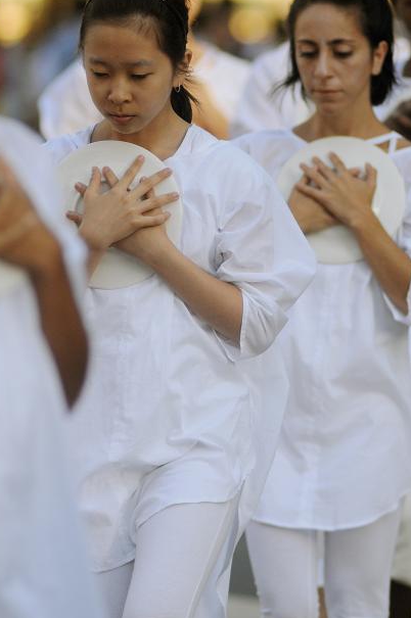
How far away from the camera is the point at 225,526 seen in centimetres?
791

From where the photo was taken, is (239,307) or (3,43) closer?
(239,307)

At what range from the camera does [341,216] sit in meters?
8.86

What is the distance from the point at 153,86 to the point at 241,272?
42cm

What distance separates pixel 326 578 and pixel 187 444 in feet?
4.76

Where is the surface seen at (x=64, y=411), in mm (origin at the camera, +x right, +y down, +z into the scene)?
(-209, 152, 5802)

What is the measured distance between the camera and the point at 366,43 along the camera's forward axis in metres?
9.15

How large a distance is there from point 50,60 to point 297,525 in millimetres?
19777

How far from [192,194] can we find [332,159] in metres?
1.16

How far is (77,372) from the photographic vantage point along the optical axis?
5943 mm

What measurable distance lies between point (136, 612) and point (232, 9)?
30.8 metres

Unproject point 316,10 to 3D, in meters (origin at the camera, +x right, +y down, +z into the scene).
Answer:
(0.26, -0.69, 9.10)

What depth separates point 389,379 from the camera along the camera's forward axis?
29.9 feet

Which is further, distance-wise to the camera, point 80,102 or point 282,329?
point 80,102

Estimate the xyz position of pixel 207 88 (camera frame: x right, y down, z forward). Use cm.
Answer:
(0, -72, 1275)

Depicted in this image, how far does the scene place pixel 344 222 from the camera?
350 inches

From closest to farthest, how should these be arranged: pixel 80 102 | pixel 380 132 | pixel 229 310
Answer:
pixel 229 310
pixel 380 132
pixel 80 102

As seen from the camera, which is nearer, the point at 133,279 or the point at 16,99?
the point at 133,279

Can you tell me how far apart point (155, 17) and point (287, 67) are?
10.8ft

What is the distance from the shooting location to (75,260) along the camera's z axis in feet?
18.9

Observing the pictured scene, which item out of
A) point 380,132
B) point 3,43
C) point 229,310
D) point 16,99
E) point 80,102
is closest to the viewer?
point 229,310

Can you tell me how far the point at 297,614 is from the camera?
9003 mm

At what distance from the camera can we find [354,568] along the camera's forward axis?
9.04 meters
